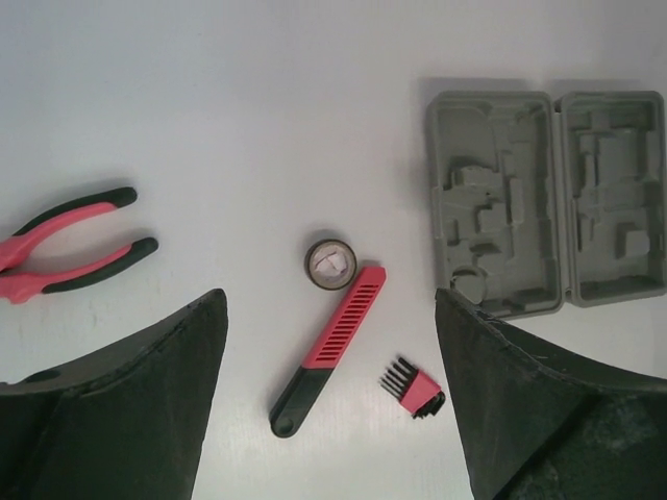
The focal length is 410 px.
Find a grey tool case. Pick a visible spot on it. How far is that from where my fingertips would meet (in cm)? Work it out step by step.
Where the fingertips would meet: at (330, 301), depth ≈ 14.9 cm
Grey tool case: at (547, 190), depth ≈ 37.0 cm
Forward = object depth − fingertip depth = 37.0 − 14.9 = 22.1 cm
Right of the fingertips ≈ 19.6 cm
Down from the fingertips ≈ -7.4 cm
Straight-line distance = √(forward² + right² + down²) = √(22.1² + 19.6² + (-7.4)²) = 30.5 cm
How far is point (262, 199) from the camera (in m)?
0.33
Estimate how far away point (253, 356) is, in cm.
32.9
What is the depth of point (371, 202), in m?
0.35
